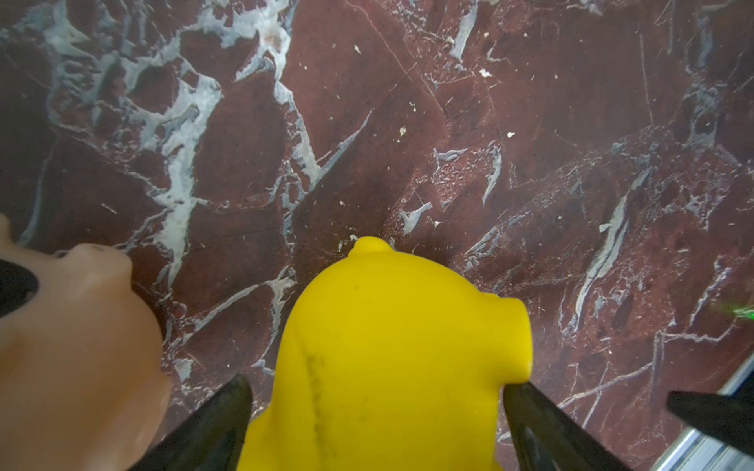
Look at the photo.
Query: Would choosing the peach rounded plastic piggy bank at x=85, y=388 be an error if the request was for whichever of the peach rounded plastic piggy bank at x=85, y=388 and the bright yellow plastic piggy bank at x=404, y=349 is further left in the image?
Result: No
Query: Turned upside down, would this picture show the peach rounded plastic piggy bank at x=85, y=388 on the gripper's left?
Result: No
